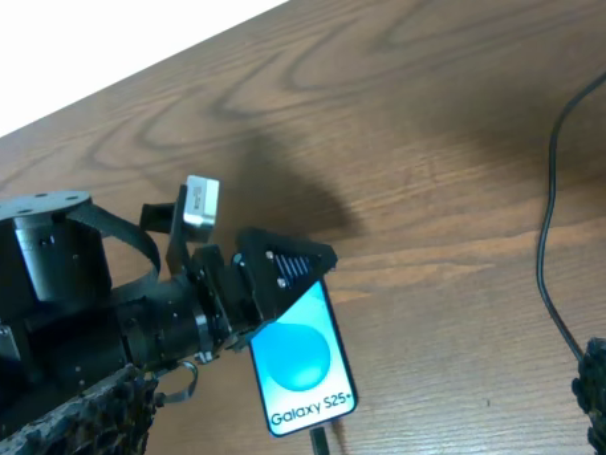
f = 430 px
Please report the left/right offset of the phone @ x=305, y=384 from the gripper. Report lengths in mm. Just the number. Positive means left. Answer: 35
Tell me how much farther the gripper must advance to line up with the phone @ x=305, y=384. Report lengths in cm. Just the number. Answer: 19.4
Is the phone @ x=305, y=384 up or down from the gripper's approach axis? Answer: down
